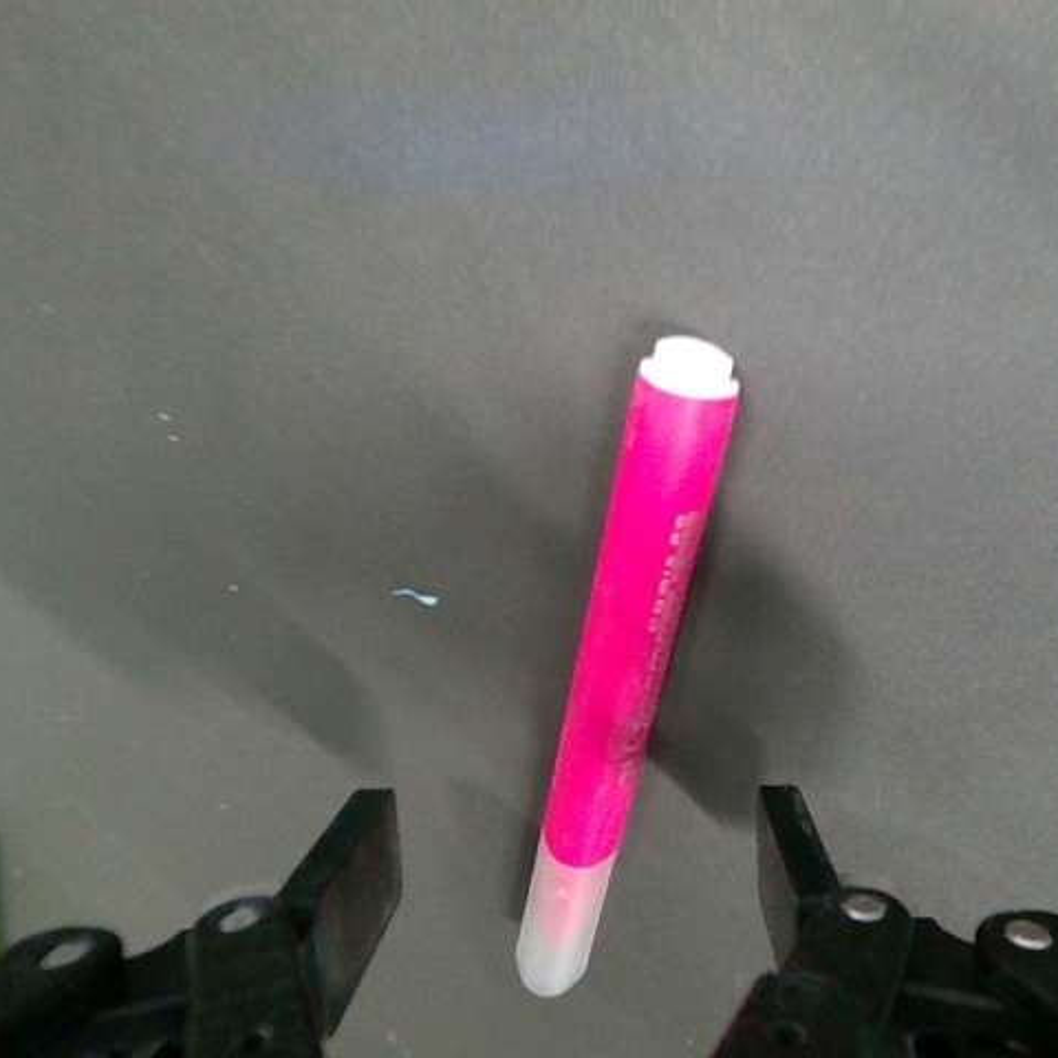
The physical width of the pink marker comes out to 15 millimeters.
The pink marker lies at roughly 139 millimeters from the camera.
